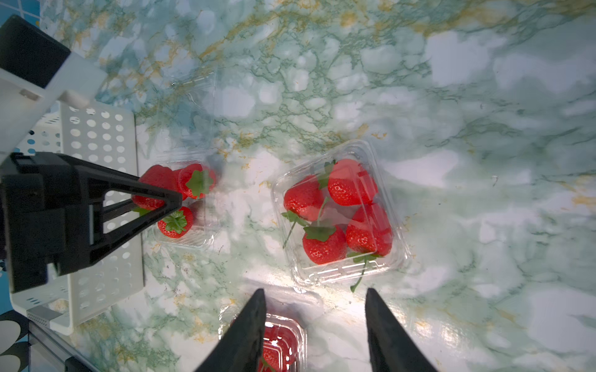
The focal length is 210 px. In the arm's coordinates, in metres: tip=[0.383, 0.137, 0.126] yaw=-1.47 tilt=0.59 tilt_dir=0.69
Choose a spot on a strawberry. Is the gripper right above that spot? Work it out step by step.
Strawberry: at (352, 188)
Spot straight below the gripper: (346, 247)
Offset right in the image ≈ 0.006 m
Offset up in the image ≈ 0.049 m
Image right, in the arm's axes = (cos(yaw), sin(yaw)) = (cos(-1.47), sin(-1.47)) = (0.101, -0.995)
Image up, in the arm's axes = (-sin(yaw), cos(yaw)) = (0.995, 0.101)
Move = offset right * image right + offset up * image up = 0.006 * (0.101, -0.995) + 0.049 * (0.995, 0.101) = (0.049, -0.001) m
New position = tip + move = (0.383, 0.137) + (0.049, -0.001) = (0.432, 0.136) m
Distance to move = sqrt(0.049^2 + (-0.001)^2) = 0.049 m
Lined up (within 0.02 m)? 0.049 >= 0.02, so no
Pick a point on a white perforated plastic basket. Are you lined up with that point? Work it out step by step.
White perforated plastic basket: at (92, 133)
Spot straight below the gripper: (346, 247)
Offset right in the image ≈ -0.333 m
Offset up in the image ≈ 0.111 m
Image right, in the arm's axes = (cos(yaw), sin(yaw)) = (cos(-1.47), sin(-1.47)) = (0.101, -0.995)
Image up, in the arm's axes = (-sin(yaw), cos(yaw)) = (0.995, 0.101)
Move = offset right * image right + offset up * image up = -0.333 * (0.101, -0.995) + 0.111 * (0.995, 0.101) = (0.077, 0.343) m
New position = tip + move = (0.383, 0.137) + (0.077, 0.343) = (0.460, 0.480) m
Distance to move = sqrt(0.077^2 + 0.343^2) = 0.352 m
Lined up (within 0.02 m)? 0.352 >= 0.02, so no
